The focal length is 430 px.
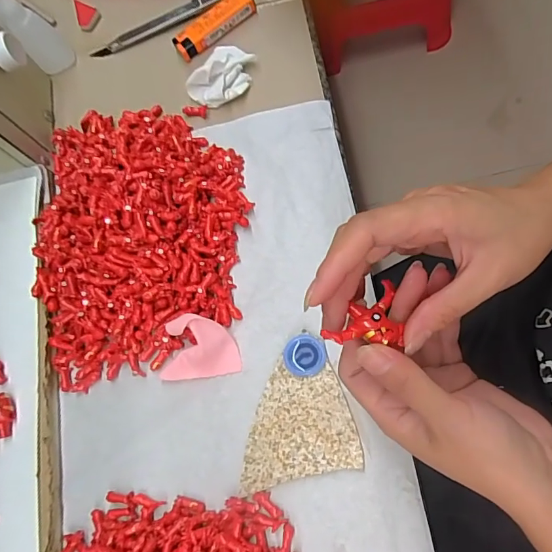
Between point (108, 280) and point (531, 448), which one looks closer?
point (531, 448)

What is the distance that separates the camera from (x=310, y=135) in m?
0.37

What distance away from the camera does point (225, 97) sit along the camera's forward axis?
403mm

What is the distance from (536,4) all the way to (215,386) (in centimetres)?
159.5

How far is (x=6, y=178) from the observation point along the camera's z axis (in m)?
0.41

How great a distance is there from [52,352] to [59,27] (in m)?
0.33

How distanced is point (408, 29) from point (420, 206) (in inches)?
49.80

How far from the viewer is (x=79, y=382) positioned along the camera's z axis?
0.34 metres

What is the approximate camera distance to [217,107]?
40.9cm

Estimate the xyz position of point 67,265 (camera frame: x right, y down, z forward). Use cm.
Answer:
(-15.1, -0.4, 35.0)

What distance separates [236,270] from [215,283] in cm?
2.2

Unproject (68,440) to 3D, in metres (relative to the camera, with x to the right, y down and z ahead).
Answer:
(-0.150, 0.124, 0.330)

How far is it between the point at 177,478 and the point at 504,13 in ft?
5.20

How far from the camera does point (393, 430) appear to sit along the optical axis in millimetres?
207

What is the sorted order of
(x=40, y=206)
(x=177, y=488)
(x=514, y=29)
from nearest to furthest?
(x=177, y=488)
(x=40, y=206)
(x=514, y=29)

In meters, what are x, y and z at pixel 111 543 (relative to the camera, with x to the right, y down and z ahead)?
(-0.108, 0.181, 0.286)

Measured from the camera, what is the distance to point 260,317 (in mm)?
329

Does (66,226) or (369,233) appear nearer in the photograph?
(369,233)

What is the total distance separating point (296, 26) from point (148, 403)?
0.36 meters

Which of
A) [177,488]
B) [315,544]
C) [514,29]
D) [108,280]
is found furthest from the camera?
[514,29]

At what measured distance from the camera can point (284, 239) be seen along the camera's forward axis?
34.9 centimetres

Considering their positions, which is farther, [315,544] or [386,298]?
[315,544]

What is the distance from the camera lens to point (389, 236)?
7.33 inches
